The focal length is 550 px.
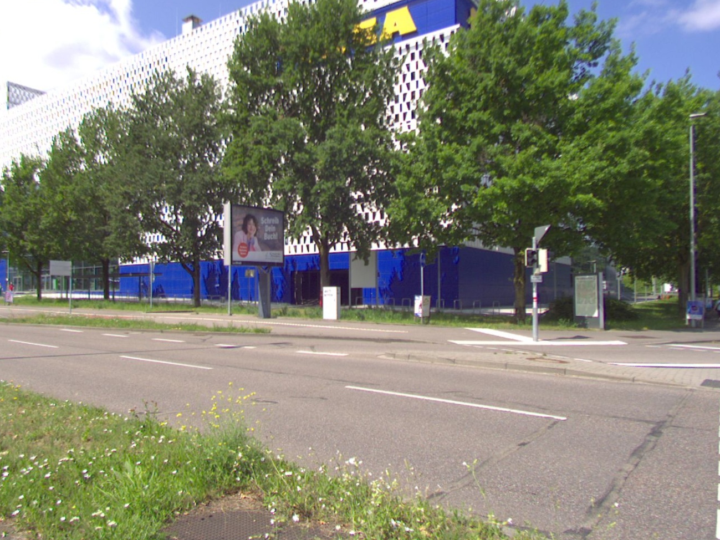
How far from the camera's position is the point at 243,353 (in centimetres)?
1349

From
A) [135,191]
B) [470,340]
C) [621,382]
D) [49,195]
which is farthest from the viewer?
[49,195]

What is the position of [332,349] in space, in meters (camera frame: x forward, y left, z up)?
(15.12, 0.78, -2.11)

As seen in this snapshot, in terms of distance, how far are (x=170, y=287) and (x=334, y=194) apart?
37.3 m

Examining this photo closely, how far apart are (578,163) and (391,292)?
2419 centimetres

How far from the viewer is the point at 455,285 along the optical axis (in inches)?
1688

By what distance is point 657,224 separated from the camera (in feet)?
94.6

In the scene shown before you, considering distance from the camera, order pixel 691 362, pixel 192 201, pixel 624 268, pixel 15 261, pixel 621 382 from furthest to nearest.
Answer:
pixel 15 261 → pixel 624 268 → pixel 192 201 → pixel 691 362 → pixel 621 382

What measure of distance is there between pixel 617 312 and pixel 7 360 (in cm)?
2936

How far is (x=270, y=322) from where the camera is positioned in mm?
26520

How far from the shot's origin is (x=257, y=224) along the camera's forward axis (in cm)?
2664

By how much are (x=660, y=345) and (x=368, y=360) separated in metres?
12.8

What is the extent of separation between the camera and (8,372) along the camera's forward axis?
9374 mm

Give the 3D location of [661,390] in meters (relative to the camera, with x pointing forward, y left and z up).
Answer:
(8.74, -4.37, -1.72)

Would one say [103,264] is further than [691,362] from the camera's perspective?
Yes

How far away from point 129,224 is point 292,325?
16.1 meters

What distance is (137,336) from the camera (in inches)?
781

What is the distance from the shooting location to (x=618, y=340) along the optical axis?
68.8 ft

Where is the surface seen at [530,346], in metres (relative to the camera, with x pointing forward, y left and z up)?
(18.71, -5.41, -2.41)

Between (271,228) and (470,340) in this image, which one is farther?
(271,228)

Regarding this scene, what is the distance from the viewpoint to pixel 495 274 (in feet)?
166

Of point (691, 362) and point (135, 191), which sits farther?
point (135, 191)

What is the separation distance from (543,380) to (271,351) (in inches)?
279
